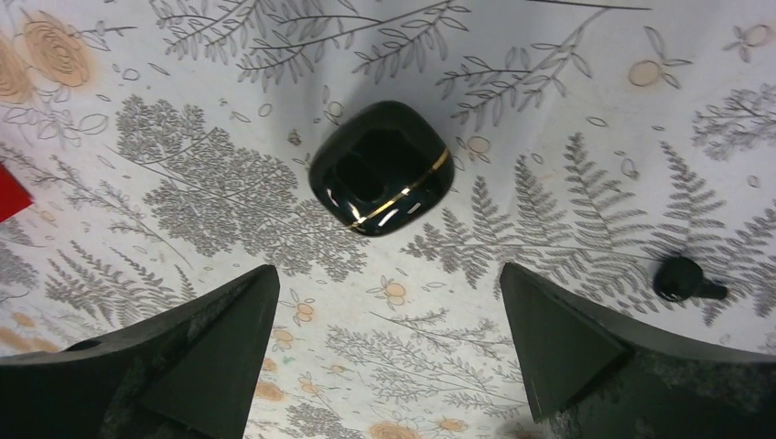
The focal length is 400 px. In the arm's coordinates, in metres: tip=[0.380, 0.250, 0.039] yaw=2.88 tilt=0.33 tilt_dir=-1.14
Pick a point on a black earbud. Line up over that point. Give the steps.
Black earbud: at (680, 283)
Where the gripper would land: (406, 220)
Error right in the image: about 0.111 m
Error up in the image: about -0.009 m
Image right, in the arm's axes = (cos(yaw), sin(yaw)) = (cos(2.88), sin(2.88)) = (-0.966, 0.259)
Image up, in the arm's axes = (-sin(yaw), cos(yaw)) = (-0.259, -0.966)
Move = error right * image right + error up * image up = 0.111 * (-0.966, 0.259) + (-0.009) * (-0.259, -0.966) = (-0.105, 0.037) m
Goal = tip + move = (0.380, 0.250) + (-0.105, 0.037) = (0.275, 0.287) m
Distance to move = sqrt((-0.105)^2 + 0.037^2) = 0.111 m
Lined up before the move (within 0.02 m)? 0.111 >= 0.02, so no
